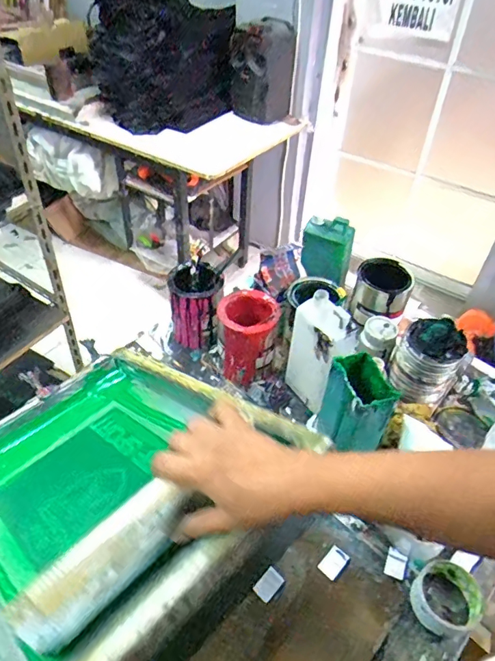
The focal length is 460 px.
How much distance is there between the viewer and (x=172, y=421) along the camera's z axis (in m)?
0.70

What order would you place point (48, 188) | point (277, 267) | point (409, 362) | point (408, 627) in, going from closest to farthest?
point (408, 627) → point (409, 362) → point (277, 267) → point (48, 188)

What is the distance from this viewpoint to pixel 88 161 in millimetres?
2111

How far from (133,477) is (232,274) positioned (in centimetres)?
207.4

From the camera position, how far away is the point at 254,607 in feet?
2.08

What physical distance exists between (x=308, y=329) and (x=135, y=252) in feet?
5.58

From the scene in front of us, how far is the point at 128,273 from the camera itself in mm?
2509

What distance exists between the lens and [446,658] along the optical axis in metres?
0.61

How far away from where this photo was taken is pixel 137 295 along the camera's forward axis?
2.50m

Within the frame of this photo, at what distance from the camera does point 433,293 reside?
2397 millimetres

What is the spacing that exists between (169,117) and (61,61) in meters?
0.48

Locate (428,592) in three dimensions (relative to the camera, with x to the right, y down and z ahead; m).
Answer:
(0.257, 0.372, 0.661)

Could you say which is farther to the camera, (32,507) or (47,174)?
(47,174)

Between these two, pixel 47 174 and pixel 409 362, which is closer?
pixel 409 362

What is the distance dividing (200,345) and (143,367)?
0.478 feet

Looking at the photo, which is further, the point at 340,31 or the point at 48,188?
the point at 48,188

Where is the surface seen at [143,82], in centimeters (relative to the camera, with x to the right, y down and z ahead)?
(-46.5, -110.6, 207.2)

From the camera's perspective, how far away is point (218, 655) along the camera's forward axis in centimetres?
59.6

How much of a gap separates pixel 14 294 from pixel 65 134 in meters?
0.91

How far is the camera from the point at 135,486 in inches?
24.05

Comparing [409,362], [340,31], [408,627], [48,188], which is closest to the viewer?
[408,627]

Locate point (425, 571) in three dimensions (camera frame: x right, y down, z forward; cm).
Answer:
(25.5, 34.5, 66.6)

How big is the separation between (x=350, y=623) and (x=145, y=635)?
0.34m
